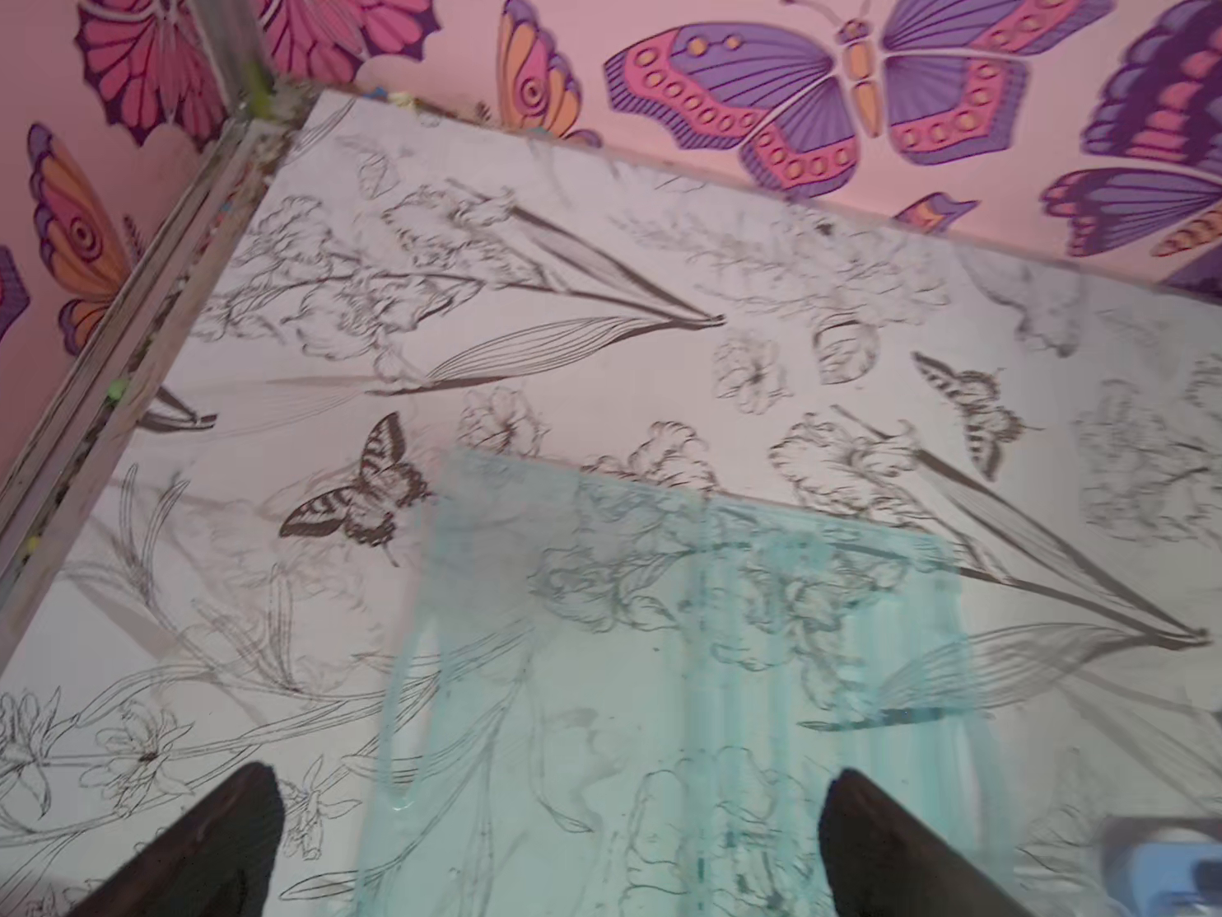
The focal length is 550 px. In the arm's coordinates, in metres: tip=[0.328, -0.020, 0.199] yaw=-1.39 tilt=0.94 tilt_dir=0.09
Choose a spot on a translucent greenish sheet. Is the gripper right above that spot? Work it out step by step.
Translucent greenish sheet: pixel (664, 643)
Where the gripper would land: (505, 787)
Gap right in the image: about 0.083 m
Gap up in the image: about 0.064 m
Image right, in the arm's axes = (cos(yaw), sin(yaw)) = (cos(-1.39), sin(-1.39)) = (0.180, -0.984)
Image up, in the arm's axes = (-sin(yaw), cos(yaw)) = (0.984, 0.180)
Move = gap right * image right + gap up * image up = 0.083 * (0.180, -0.984) + 0.064 * (0.984, 0.180) = (0.078, -0.070) m
Goal = tip + move = (0.328, -0.020) + (0.078, -0.070) = (0.406, -0.090) m
Distance to move = sqrt(0.078^2 + (-0.070)^2) = 0.105 m
Lined up (within 0.02 m)? 0.105 >= 0.02, so no
